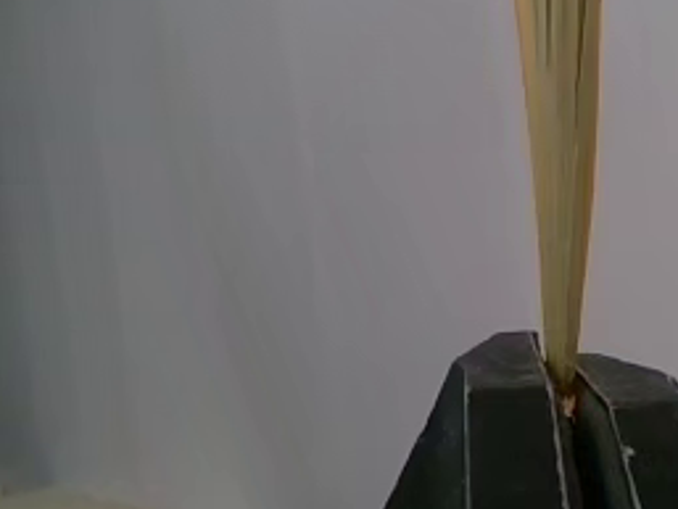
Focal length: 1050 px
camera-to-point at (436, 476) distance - 2.8 inches
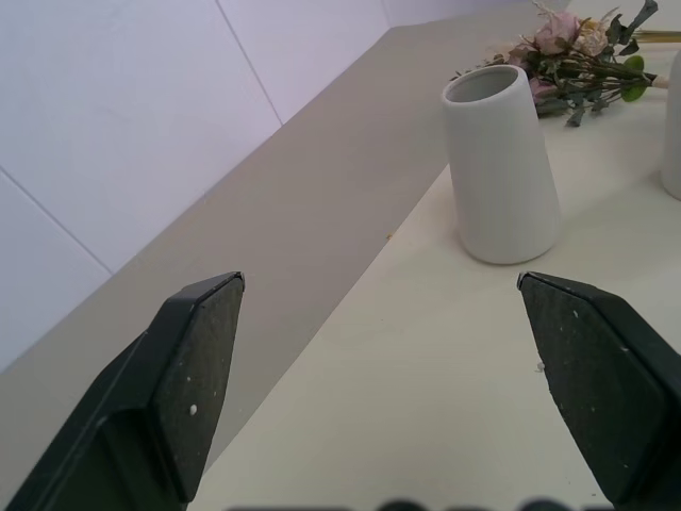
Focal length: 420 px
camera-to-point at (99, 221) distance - 23.0 inches
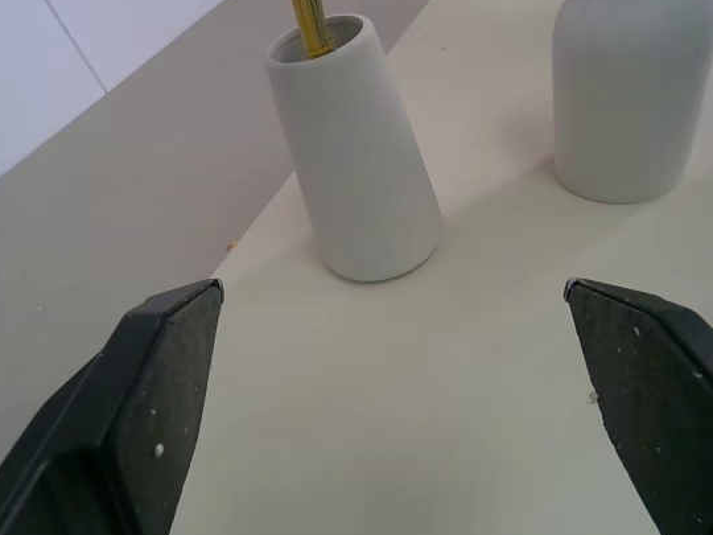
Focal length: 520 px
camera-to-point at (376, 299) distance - 11.9 inches
